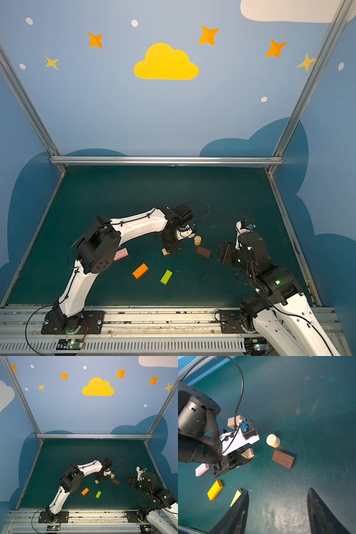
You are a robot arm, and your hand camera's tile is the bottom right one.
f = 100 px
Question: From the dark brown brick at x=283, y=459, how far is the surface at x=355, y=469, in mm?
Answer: It's about 157mm.

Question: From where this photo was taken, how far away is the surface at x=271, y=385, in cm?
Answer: Roughly 35.6cm.

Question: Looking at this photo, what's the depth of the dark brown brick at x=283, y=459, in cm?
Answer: Depth: 26.6cm.

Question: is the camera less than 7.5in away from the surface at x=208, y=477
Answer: No

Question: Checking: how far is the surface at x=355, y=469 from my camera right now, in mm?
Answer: The surface at x=355, y=469 sits about 197mm away.

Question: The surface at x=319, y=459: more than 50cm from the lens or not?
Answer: No

